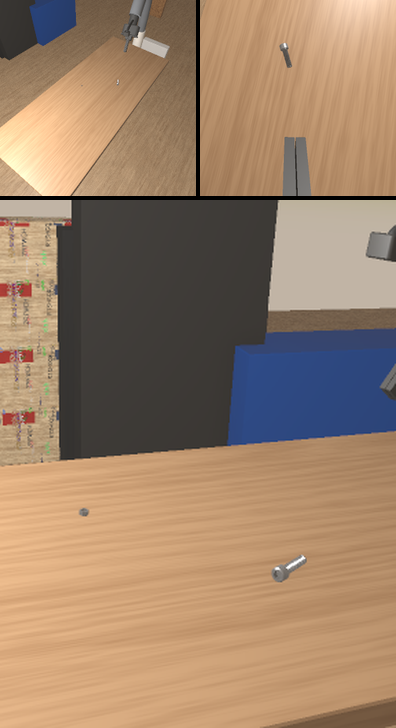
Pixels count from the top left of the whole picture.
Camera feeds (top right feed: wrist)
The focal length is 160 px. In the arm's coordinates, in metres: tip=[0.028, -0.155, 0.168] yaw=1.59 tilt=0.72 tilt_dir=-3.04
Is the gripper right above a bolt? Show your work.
Bolt: at (285, 54)
Where the gripper would land if lowered straight down: (296, 124)
Error right in the picture ≈ -0.022 m
Error up in the picture ≈ 0.124 m
Picture right, in the arm's axes = (cos(yaw), sin(yaw)) = (cos(1.59), sin(1.59)) = (-0.019, 1.000)
Picture up, in the arm's axes = (-sin(yaw), cos(yaw)) = (-1.000, -0.019)
Move = error right × picture right + error up × picture up = -0.022 × (-0.019, 1.000) + 0.124 × (-1.000, -0.019) = (-0.124, -0.024) m
Goal = tip + move = (0.028, -0.155) + (-0.124, -0.024) = (-0.096, -0.179) m
Distance to move = √((-0.124)² + (-0.024)²) = 0.126 m
Lined up (within 0.02 m)? 0.126 ≥ 0.02, so no
